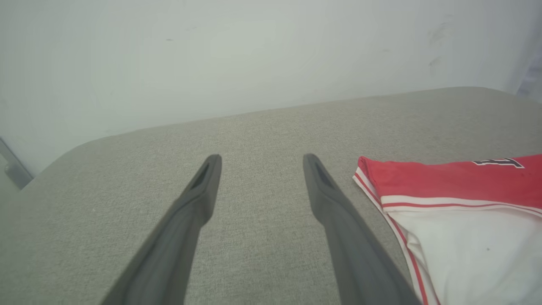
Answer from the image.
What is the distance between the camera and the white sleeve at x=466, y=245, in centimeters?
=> 17.6 centimeters
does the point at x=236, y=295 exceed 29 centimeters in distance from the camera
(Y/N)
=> N
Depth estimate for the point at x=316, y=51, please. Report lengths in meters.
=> 0.635 meters
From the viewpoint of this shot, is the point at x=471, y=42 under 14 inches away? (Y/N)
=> N
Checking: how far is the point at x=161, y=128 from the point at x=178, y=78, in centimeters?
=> 22.4 centimeters
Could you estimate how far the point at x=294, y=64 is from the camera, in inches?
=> 25.3 inches
